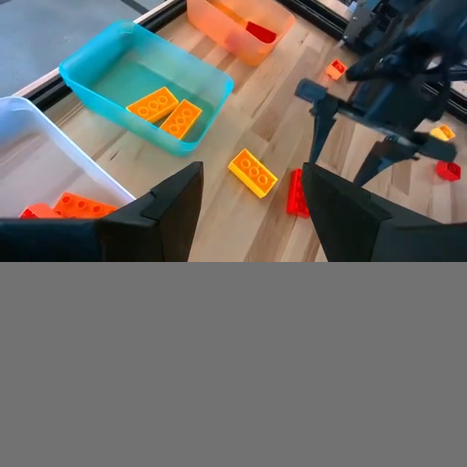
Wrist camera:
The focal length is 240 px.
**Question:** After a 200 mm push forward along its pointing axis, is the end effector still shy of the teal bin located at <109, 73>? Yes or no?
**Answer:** yes

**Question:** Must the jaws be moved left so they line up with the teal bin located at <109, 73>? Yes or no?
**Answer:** yes

